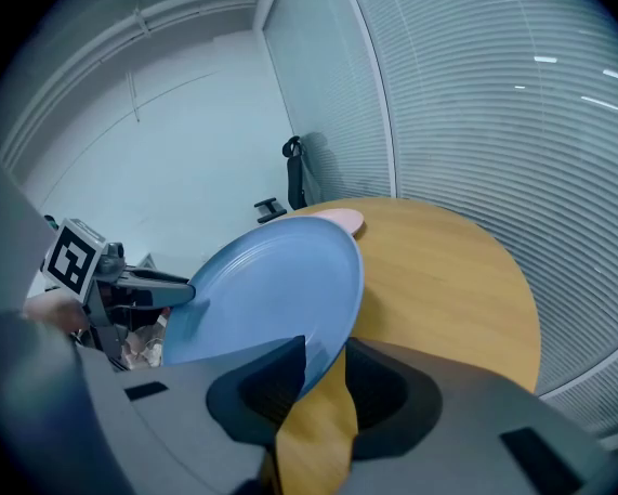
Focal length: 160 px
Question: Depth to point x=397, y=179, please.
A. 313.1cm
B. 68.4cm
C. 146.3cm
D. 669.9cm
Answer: B

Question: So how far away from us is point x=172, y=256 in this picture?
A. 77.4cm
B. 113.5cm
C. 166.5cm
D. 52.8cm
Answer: C

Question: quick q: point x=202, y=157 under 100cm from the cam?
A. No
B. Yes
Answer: A

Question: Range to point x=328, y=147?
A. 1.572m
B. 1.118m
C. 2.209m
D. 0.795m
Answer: B

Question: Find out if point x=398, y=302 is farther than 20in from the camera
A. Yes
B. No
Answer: B

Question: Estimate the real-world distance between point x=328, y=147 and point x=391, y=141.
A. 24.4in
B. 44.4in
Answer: A

